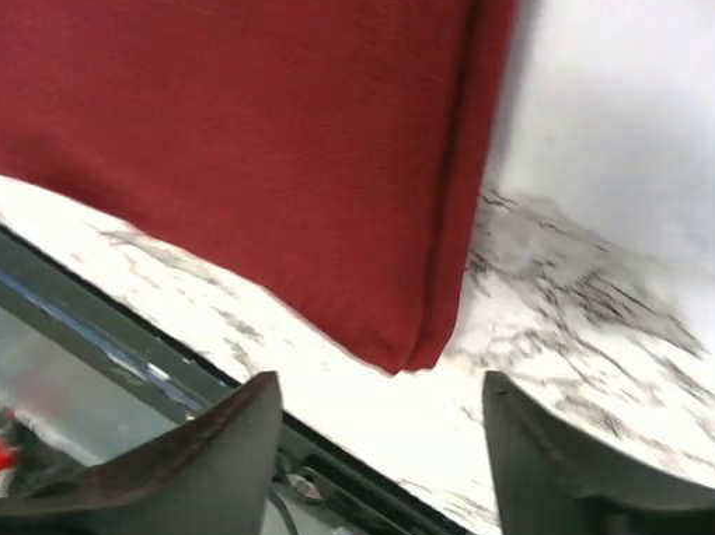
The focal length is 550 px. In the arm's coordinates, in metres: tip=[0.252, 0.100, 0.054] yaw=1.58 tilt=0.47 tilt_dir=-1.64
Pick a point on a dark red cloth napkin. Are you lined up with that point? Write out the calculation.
Dark red cloth napkin: at (283, 125)
Going straight down, the gripper lands at: (440, 287)
Error right in the image ≈ -0.050 m
Error up in the image ≈ 0.044 m
Image right, in the arm's axes = (cos(yaw), sin(yaw)) = (cos(1.58), sin(1.58)) = (-0.009, 1.000)
Image up, in the arm's axes = (-sin(yaw), cos(yaw)) = (-1.000, -0.009)
Move = error right × image right + error up × image up = -0.050 × (-0.009, 1.000) + 0.044 × (-1.000, -0.009) = (-0.044, -0.050) m
Target = tip + move = (0.252, 0.100) + (-0.044, -0.050) = (0.208, 0.050) m
Length of the move = √((-0.044)² + (-0.050)²) = 0.067 m
Lined up (within 0.02 m)? 0.067 ≥ 0.02, so no
